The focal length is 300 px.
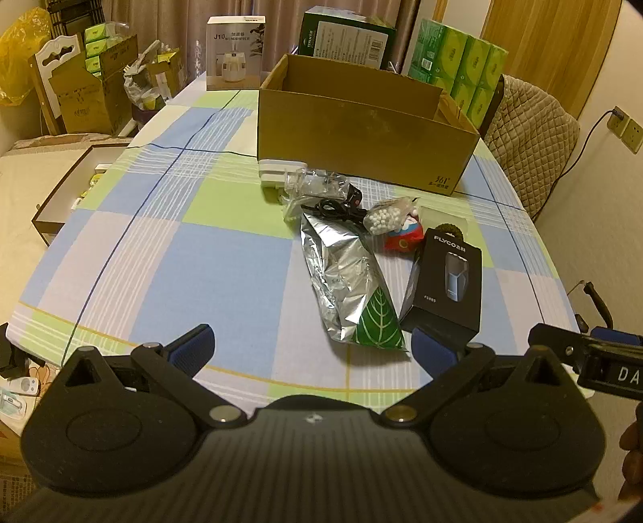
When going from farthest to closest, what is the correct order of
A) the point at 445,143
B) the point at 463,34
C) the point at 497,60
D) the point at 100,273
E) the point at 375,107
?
the point at 497,60 > the point at 463,34 > the point at 445,143 > the point at 375,107 > the point at 100,273

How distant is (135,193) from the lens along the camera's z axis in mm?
378

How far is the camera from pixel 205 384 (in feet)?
0.786

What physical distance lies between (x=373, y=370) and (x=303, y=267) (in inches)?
5.44

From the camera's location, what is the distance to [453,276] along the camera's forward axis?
0.301 m

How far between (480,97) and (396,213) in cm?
59.2

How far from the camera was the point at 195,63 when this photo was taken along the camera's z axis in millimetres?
1364

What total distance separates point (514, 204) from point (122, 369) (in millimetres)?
656

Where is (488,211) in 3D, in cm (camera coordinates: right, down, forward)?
(31.7, -8.0, 47.4)

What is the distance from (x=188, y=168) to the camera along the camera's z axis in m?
0.428

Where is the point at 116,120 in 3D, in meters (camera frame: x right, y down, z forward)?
(-0.841, -0.573, 0.975)

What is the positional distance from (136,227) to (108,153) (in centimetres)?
63.5

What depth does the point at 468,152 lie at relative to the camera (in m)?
0.404

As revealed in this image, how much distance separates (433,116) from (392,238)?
1.235 feet

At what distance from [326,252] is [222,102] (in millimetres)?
482

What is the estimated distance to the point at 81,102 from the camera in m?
0.824

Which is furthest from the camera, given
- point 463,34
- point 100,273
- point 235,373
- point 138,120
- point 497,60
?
point 138,120

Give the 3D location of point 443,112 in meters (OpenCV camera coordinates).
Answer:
(0.252, -0.278, 0.497)

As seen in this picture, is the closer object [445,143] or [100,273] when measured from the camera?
[100,273]

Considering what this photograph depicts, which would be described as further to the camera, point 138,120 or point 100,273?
point 138,120

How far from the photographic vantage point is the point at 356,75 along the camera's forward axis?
0.511 m

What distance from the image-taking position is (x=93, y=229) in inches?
12.73
